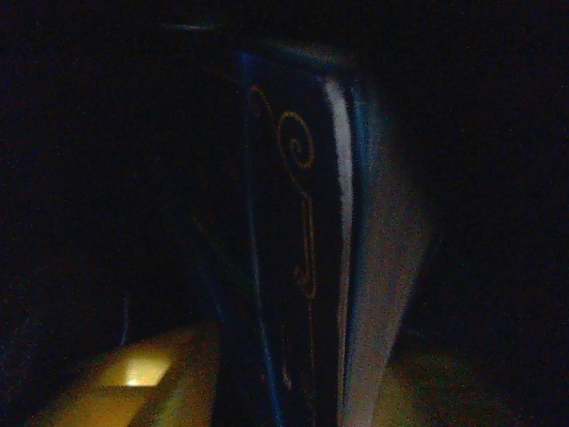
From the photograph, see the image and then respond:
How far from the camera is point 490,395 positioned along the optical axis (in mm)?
61

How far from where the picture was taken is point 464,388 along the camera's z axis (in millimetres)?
63

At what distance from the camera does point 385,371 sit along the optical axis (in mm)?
69

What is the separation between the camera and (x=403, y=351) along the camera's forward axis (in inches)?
2.90

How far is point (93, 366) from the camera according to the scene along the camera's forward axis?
0.224 feet

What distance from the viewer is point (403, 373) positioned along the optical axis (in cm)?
6.6

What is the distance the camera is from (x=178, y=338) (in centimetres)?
8.1

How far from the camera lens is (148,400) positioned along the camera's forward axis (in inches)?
2.25

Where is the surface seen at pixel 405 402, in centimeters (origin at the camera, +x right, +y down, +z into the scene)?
(2.1, 3.3, 6.0)

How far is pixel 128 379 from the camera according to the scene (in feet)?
0.230
